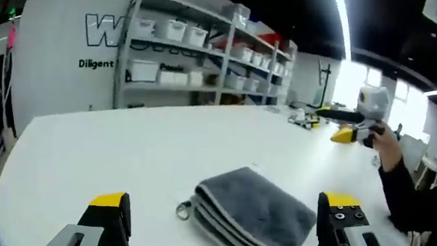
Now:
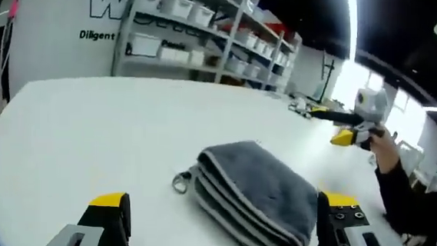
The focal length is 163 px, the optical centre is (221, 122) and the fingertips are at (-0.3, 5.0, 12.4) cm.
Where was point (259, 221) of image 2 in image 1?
[248, 241]
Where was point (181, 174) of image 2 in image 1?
[183, 203]
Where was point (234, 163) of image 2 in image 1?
[228, 191]
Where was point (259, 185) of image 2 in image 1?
[249, 209]
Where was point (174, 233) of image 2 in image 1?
out of view
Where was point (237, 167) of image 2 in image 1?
[230, 196]
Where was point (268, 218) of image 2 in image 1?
[255, 239]
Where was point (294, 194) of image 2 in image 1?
[283, 214]
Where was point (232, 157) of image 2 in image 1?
[226, 186]
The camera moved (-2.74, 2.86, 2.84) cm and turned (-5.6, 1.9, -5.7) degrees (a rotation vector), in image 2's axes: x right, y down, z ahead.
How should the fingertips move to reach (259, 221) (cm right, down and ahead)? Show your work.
Same point in image 1: (248, 241)
Lens distortion: too large to triangulate
Depth ≈ 15.0 cm
Right of the camera ≈ 4.1 cm
Down from the camera ≈ 10.7 cm
Offset = (right, down, depth) − fingertips = (4.1, 10.7, 15.0) − (-0.3, 5.0, 12.4) = (4.4, 5.7, 2.6) cm
Between the fingers? no
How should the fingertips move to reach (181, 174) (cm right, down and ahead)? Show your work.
Same point in image 1: (183, 203)
Lens distortion: too large to triangulate
Depth ≈ 23.0 cm
Right of the camera ≈ -6.0 cm
Down from the camera ≈ 7.7 cm
Offset = (right, down, depth) − fingertips = (-6.0, 7.7, 23.0) − (-0.3, 5.0, 12.4) = (-5.7, 2.7, 10.6) cm
Between the fingers? no
